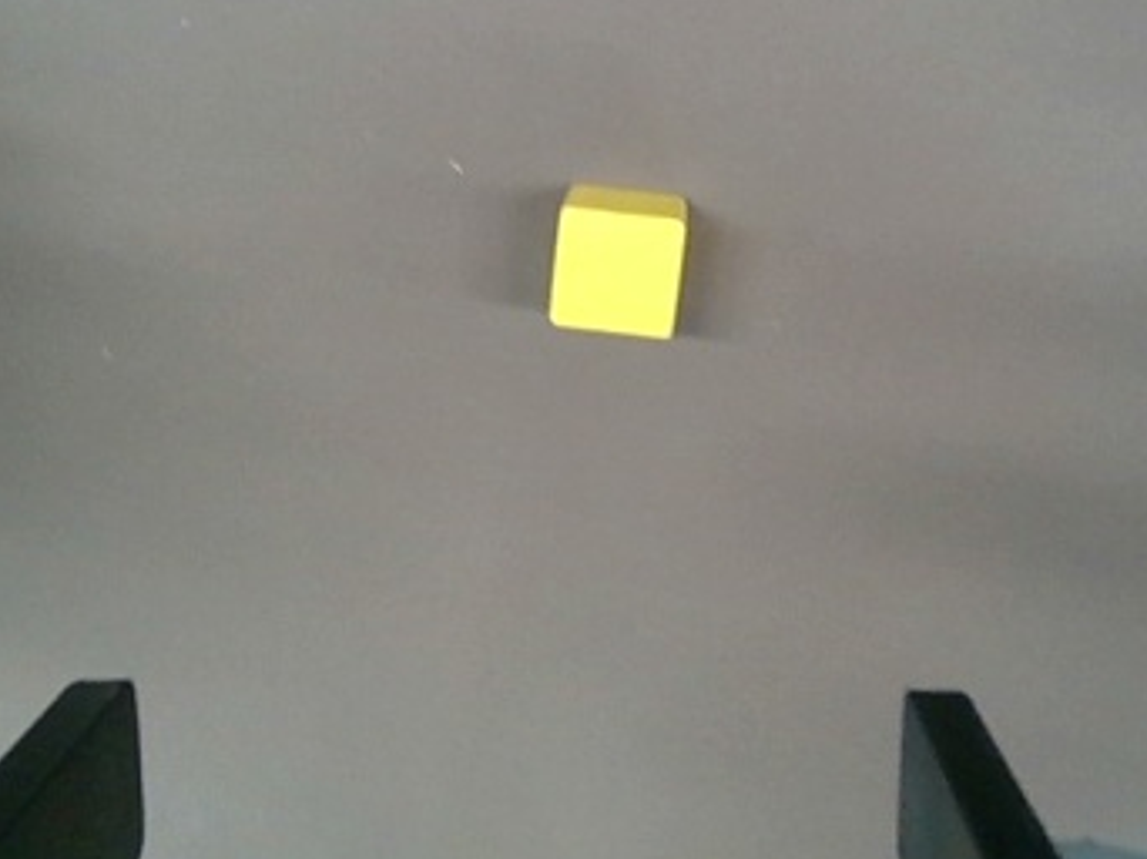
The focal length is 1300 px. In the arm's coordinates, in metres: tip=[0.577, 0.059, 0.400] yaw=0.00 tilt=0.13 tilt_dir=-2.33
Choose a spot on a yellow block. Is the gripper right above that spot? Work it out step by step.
Yellow block: pixel (618, 263)
Going straight down, the gripper lands at: (667, 205)
Gap right in the picture: about -0.019 m
Gap up in the picture: about -0.020 m
Picture right, in the arm's axes = (cos(yaw), sin(yaw)) = (cos(0.00), sin(0.00)) = (1.000, 0.000)
Picture up, in the arm's axes = (-sin(yaw), cos(yaw)) = (0.000, 1.000)
Move = gap right * picture right + gap up * picture up = -0.019 * (1.000, 0.000) + (-0.020) * (0.000, 1.000) = (-0.019, -0.020) m
Goal = tip + move = (0.577, 0.059) + (-0.019, -0.020) = (0.558, 0.039) m
Distance to move = sqrt((-0.019)^2 + (-0.020)^2) = 0.028 m
Lined up (within 0.02 m)? 0.028 >= 0.02, so no
